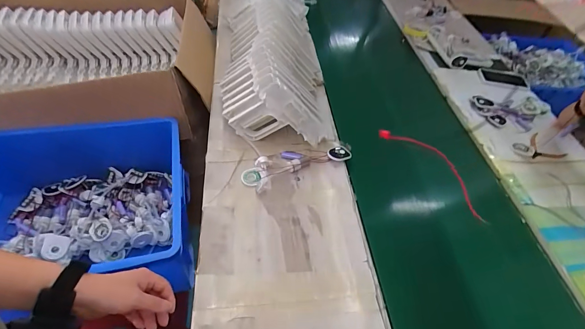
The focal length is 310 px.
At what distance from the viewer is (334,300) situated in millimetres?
581

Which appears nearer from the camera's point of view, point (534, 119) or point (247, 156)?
point (247, 156)

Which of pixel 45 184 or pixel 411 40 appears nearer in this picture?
pixel 45 184

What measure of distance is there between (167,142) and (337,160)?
1.481 feet

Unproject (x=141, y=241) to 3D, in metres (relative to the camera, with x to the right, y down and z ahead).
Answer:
(-0.382, 0.193, 0.769)

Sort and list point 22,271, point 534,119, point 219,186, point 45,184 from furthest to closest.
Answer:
1. point 534,119
2. point 45,184
3. point 219,186
4. point 22,271

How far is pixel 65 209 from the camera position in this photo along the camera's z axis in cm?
78.2

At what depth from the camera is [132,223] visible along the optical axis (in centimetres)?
77.4

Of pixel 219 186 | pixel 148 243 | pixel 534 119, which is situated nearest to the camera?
pixel 219 186

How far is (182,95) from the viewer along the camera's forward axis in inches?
31.73

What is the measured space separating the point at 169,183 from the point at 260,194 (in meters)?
0.388

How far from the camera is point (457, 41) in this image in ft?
4.067

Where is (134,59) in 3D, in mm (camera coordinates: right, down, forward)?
(-517, -343, 1001)

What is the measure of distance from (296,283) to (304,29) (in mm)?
844

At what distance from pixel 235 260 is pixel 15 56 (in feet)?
2.988

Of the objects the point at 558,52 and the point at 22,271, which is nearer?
the point at 22,271

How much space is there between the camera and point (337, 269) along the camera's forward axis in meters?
0.618

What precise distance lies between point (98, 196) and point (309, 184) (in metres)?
0.558

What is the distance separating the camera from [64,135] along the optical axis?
2.600 feet

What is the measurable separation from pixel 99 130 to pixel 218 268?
0.510 meters

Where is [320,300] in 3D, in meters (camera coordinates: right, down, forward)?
(0.053, 0.258, 0.580)

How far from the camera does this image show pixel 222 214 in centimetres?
65.0

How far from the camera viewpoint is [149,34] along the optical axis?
97.8 cm
